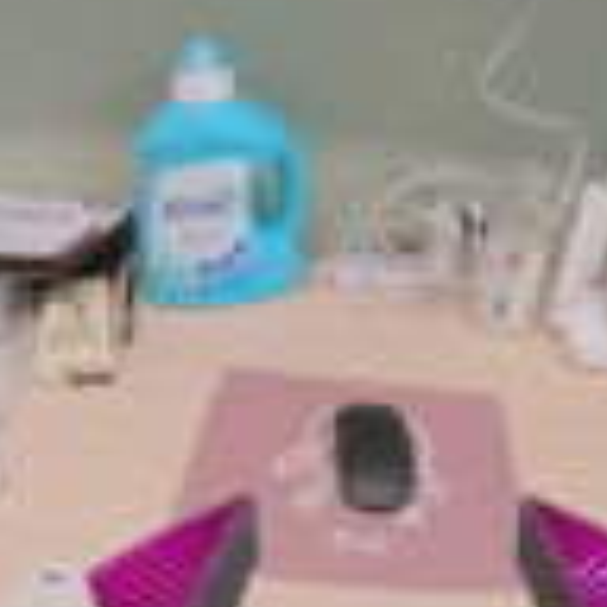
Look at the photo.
Query: Of point (407, 357) and point (458, 496), which has the smaller depth? Answer in JSON.
Result: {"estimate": "point (458, 496)"}
Query: distance from camera to point (382, 53) (centimeters)? Answer in JSON.
Result: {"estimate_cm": 56.2}
Query: Estimate the true distance between point (407, 357) and point (565, 60). I need it in centimeters. Answer in JSON.
Result: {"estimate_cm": 38.4}
Query: Say the depth of point (224, 319). I need it in centimeters. Answer in JSON.
Result: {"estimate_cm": 59.0}
Query: Depth reading at point (60, 325) (centimeters)? Answer in JSON.
Result: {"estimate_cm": 51.4}
Query: How far into the scene is point (565, 60), counting from the camera (centimeters)? Answer in JSON.
Result: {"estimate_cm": 53.7}
Query: How long would a straight line from point (382, 53) to point (60, 325) be (centimeters)? Answer in JSON.
Result: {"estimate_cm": 44.2}
